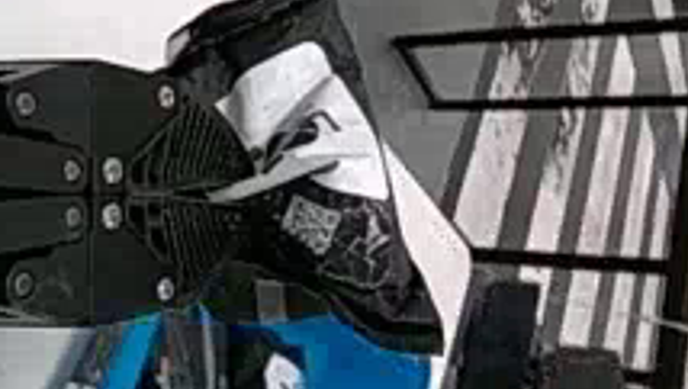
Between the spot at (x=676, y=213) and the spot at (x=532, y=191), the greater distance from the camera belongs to the spot at (x=532, y=191).
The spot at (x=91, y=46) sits 0.4 m from the camera.
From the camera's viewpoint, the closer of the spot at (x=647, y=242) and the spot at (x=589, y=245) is the spot at (x=589, y=245).
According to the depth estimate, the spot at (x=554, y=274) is 3.6 m from the camera.
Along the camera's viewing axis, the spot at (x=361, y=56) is 2.1 m out.
